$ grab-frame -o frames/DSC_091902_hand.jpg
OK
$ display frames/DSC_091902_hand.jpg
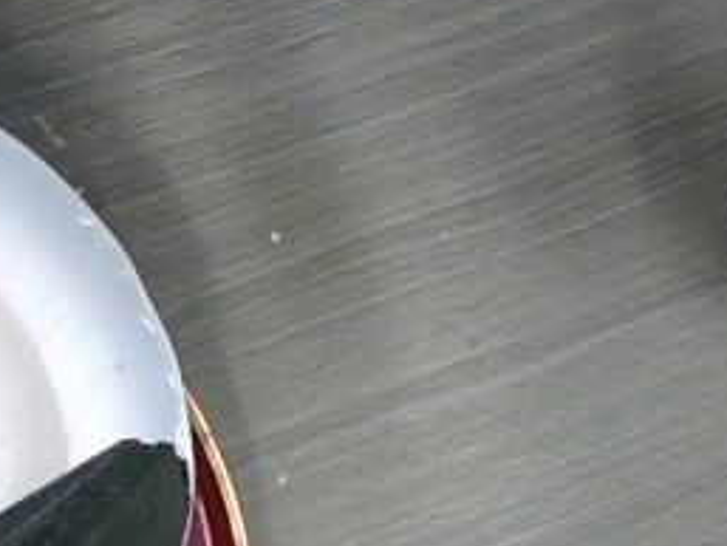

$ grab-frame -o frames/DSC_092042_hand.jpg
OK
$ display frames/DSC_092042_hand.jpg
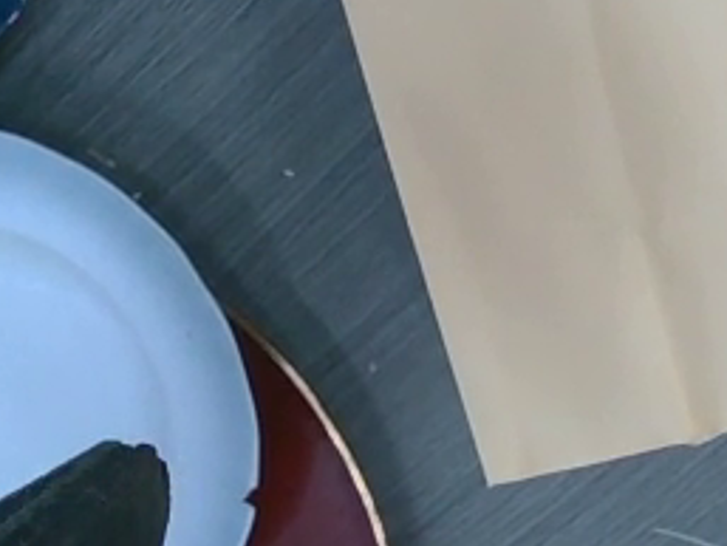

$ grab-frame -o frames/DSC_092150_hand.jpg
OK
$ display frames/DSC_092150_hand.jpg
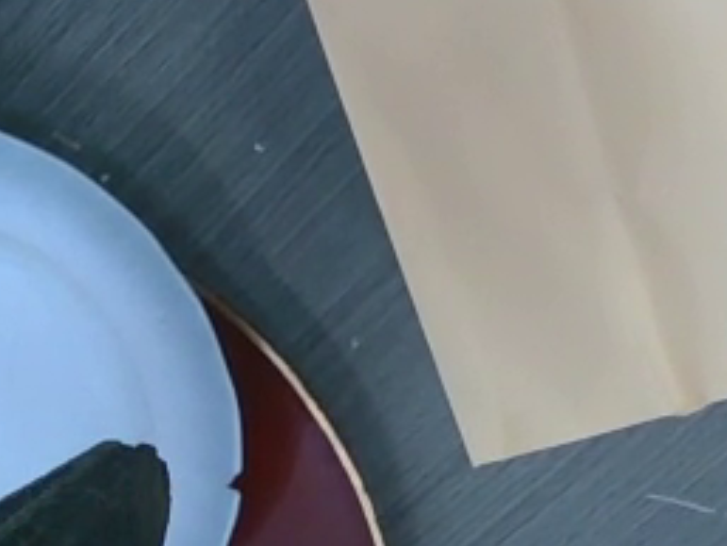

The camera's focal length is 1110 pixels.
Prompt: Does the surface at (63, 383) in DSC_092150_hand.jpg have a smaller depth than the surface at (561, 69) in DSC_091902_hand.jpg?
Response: no

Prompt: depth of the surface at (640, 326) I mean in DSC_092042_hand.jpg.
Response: 25.7 centimetres

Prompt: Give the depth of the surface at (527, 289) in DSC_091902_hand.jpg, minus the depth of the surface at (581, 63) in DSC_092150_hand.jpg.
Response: 9.9 centimetres

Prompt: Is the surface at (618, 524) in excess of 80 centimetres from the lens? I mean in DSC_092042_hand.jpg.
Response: no

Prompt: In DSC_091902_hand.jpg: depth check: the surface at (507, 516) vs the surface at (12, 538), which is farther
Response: the surface at (507, 516)

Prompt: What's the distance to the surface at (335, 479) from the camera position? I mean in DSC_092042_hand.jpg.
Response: 38.2 centimetres

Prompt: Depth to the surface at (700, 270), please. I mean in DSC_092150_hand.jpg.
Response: 24.4 centimetres

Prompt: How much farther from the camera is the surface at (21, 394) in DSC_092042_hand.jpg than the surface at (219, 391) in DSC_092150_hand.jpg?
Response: 5.4 centimetres

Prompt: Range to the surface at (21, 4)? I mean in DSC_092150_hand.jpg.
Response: 38.7 centimetres

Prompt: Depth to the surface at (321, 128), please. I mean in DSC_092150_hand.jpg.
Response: 37.2 centimetres

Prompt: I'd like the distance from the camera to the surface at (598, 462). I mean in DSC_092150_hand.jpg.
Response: 37.4 centimetres

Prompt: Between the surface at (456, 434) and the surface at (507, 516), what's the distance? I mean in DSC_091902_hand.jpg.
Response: 3.2 centimetres

